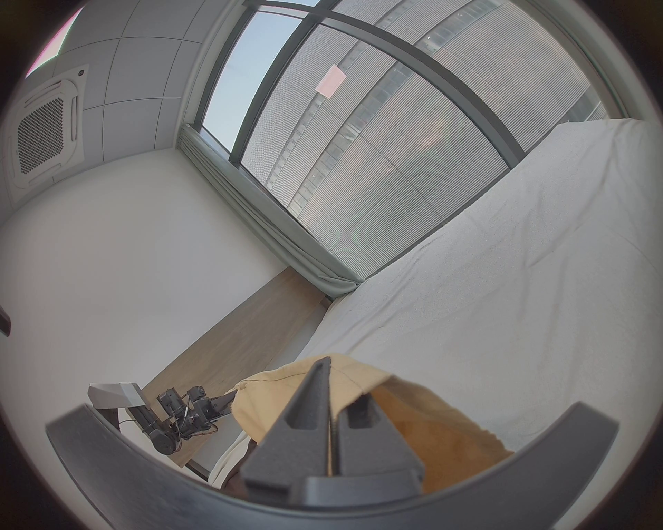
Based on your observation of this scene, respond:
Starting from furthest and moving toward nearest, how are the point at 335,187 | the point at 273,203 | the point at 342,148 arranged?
the point at 273,203 → the point at 335,187 → the point at 342,148

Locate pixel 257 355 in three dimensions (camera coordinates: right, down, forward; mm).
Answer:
(-430, 528, 939)

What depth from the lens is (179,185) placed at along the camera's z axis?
51.32 inches

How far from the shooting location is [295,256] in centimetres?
136.5

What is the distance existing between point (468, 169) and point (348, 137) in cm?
76.2

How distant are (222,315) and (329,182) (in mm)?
1135

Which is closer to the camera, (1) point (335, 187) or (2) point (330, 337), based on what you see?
(2) point (330, 337)

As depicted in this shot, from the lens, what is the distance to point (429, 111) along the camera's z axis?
74.3 cm

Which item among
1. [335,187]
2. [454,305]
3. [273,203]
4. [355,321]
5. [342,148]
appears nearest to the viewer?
[454,305]

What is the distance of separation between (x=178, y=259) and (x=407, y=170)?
5.260ft

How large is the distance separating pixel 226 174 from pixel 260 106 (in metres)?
0.638

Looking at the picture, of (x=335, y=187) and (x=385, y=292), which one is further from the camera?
(x=335, y=187)

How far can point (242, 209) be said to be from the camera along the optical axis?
1.403m

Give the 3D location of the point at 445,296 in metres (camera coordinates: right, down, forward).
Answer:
(0.327, 0.088, 0.453)

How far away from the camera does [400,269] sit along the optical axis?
0.924m

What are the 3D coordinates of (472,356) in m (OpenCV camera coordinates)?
(0.257, 0.165, 0.250)

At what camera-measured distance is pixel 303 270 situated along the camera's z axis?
137.0cm

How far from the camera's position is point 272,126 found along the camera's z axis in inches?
45.45

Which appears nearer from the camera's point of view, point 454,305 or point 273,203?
point 454,305

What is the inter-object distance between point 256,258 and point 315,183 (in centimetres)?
76.0

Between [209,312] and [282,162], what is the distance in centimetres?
120.0

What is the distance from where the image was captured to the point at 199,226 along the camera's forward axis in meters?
1.232

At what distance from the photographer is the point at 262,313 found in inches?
44.30
